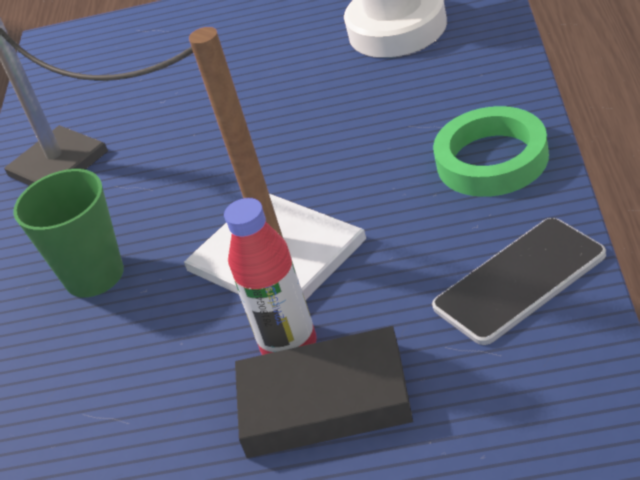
* **the bottle near (266, 280) depth from viewpoint:** 948 mm
* **distance camera to the point at (619, 199):** 2012 mm
* **depth to the point at (120, 197):** 1238 mm
* **the phone near (518, 280) depth:** 1012 mm
* **d(the bottle near (266, 280), the box near (321, 392)):** 98 mm
* **the box near (321, 392) camera depth:** 944 mm
* **estimated 3D distance, the point at (120, 197) to the phone near (518, 280):** 443 mm
